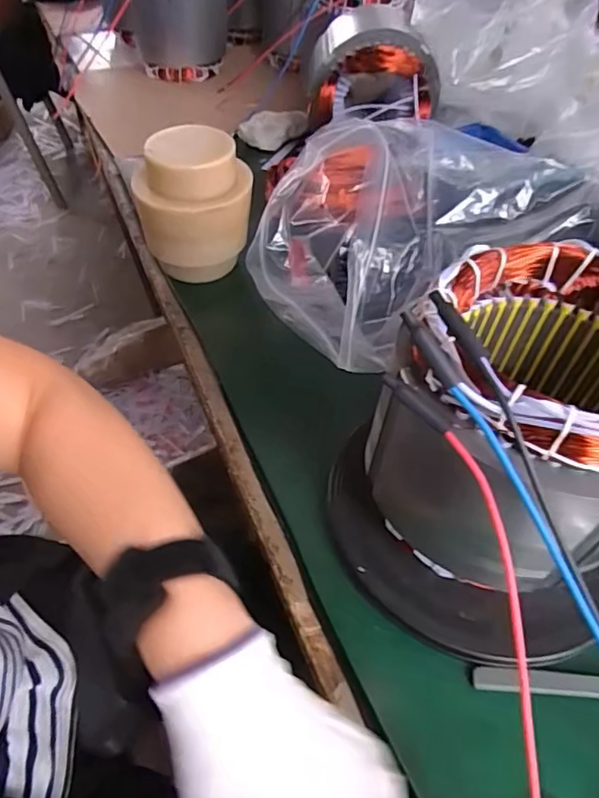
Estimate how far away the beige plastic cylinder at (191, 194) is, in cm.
53.1
